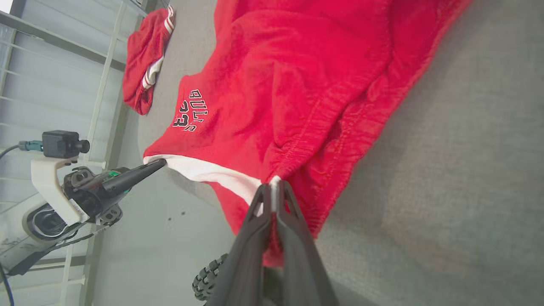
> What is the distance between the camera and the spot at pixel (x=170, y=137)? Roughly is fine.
The range from the camera to the spot at pixel (x=170, y=137) is 27 cm.
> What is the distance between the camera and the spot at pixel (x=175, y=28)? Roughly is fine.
The range from the camera to the spot at pixel (x=175, y=28) is 39 cm.
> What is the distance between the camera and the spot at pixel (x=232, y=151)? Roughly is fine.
The range from the camera to the spot at pixel (x=232, y=151) is 20 cm.
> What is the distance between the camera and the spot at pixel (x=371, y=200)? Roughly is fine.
The range from the camera to the spot at pixel (x=371, y=200) is 13 cm.
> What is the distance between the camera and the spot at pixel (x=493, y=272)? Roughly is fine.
The range from the camera to the spot at pixel (x=493, y=272) is 9 cm.
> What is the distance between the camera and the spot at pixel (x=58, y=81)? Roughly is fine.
The range from the camera to the spot at pixel (x=58, y=81) is 154 cm.
